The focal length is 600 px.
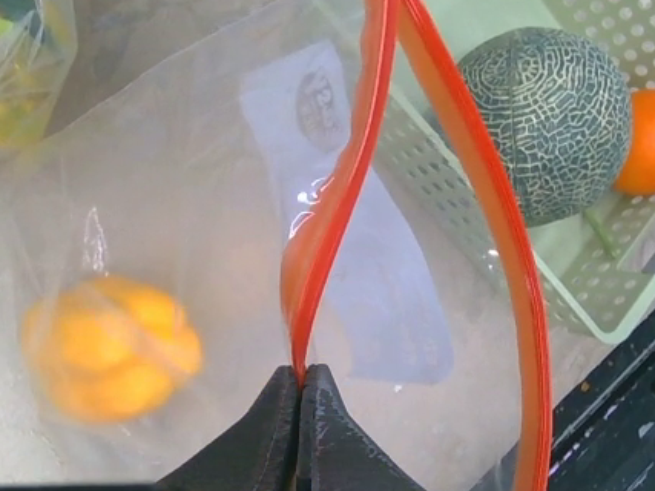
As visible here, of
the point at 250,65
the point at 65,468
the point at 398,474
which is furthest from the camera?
the point at 250,65

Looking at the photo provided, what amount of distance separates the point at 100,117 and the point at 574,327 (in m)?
0.325

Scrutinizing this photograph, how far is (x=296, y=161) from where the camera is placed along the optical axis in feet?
1.296

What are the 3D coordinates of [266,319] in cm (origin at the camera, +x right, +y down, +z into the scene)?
(-3.9, 4.7, 37.8)

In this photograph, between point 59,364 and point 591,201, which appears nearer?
point 59,364

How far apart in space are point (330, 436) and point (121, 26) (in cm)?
33.2

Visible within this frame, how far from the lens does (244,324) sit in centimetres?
37.3

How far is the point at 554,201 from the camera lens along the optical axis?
1.115 feet

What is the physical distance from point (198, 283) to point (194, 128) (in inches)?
3.73

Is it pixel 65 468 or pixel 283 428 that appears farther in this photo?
pixel 65 468

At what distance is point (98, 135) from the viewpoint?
0.351 m

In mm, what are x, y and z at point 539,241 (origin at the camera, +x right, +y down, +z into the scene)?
(161, -3, 453)

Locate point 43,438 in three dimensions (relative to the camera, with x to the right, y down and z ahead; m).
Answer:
(-0.159, 0.108, 0.330)

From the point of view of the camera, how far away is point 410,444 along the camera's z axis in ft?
1.339

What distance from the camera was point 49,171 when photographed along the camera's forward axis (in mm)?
341

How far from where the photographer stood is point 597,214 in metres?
0.470

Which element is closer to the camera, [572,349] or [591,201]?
[591,201]

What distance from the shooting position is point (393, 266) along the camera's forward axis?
401 mm

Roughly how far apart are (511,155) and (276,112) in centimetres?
15.3

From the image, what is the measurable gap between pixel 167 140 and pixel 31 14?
0.530 ft

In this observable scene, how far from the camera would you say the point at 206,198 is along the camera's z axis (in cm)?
37.0

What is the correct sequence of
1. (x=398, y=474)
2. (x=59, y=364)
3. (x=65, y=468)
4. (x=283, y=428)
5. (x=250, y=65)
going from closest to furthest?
(x=398, y=474), (x=283, y=428), (x=59, y=364), (x=65, y=468), (x=250, y=65)

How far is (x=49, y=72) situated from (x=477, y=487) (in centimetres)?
37.8
